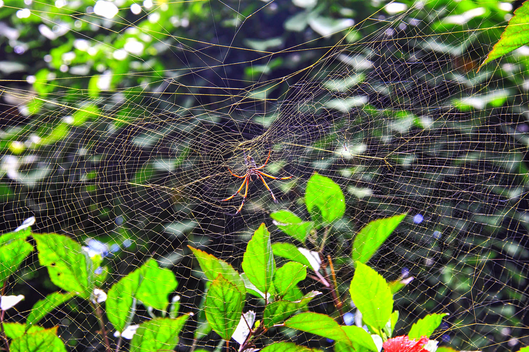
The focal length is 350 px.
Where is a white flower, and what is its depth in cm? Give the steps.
Position in the image: (244, 326)
Opposite edges: (237, 341), (252, 310)
Size in the image = √((252 − 237)² + (341 − 310)²) = 34 px
Actual size ≈ 4.0 cm
Depth = focal length × actual size ÷ size in the image = 350 × 4.0 ÷ 34 = 41.2 cm
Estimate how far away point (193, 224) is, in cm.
57.1
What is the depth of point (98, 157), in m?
0.584
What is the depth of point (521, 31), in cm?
27.0
